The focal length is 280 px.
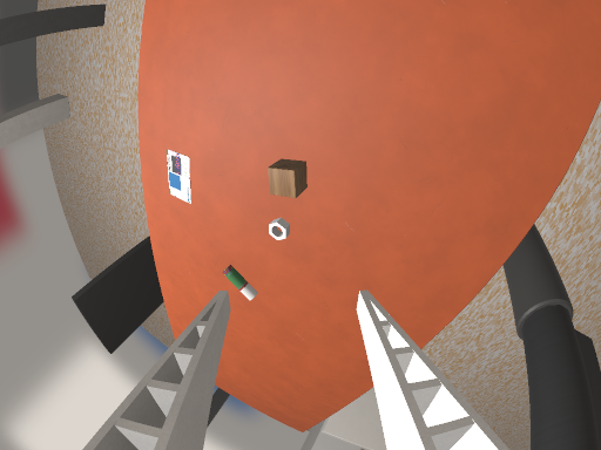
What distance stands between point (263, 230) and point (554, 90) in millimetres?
399

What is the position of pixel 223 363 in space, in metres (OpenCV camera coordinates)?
(-0.243, 0.439, 0.774)

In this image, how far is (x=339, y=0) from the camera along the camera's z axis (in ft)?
0.667

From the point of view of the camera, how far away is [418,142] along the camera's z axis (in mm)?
248

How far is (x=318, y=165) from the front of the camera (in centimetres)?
30.9

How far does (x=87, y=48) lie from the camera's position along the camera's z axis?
5.195ft

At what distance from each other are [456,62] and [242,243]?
37.7 cm

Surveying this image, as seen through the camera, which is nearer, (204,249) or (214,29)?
(214,29)

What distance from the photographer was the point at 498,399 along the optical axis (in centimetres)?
164.7

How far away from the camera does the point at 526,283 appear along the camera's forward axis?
28.7 cm

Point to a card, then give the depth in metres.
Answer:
[179, 176], 0.416 metres

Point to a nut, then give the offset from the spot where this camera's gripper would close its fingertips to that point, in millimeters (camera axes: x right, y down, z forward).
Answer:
[277, 231], offset (-29, -22, 273)

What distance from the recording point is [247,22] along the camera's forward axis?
249 millimetres

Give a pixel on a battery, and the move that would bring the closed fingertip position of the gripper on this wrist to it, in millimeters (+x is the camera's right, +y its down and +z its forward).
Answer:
(240, 283), offset (-101, 69, 353)

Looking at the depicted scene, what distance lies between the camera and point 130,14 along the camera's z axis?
4.167ft

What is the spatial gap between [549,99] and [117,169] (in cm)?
281.0

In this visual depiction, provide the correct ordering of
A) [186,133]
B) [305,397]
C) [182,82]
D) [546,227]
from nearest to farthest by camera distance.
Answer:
[182,82]
[186,133]
[305,397]
[546,227]

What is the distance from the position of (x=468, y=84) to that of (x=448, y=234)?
0.536 ft

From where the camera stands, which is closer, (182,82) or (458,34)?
(458,34)

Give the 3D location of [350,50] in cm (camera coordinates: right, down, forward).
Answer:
(4.8, -16.9, 22.9)

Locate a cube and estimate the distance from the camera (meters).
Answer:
[288,177], 0.294 meters
